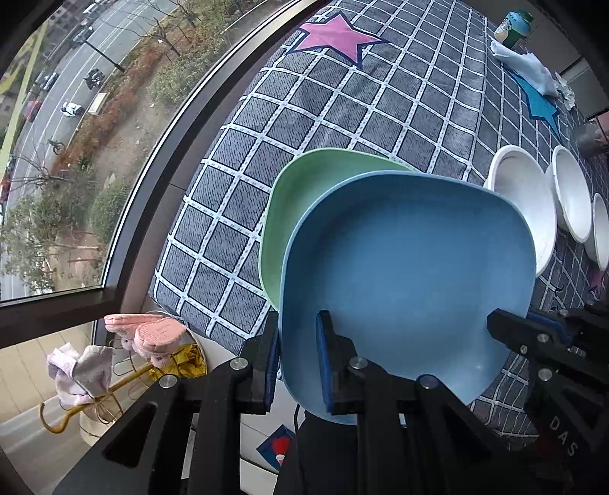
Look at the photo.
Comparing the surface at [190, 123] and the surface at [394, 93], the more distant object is the surface at [190, 123].
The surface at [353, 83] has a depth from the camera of 18.8 cm.
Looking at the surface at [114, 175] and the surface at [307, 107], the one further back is the surface at [114, 175].
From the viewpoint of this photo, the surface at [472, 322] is 11.1 cm away.
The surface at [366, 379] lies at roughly 6.7 cm from the camera.
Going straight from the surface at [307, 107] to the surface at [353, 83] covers 6.1 cm.
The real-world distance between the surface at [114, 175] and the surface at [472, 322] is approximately 152.8 cm.
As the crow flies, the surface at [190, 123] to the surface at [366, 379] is 78.5 cm.
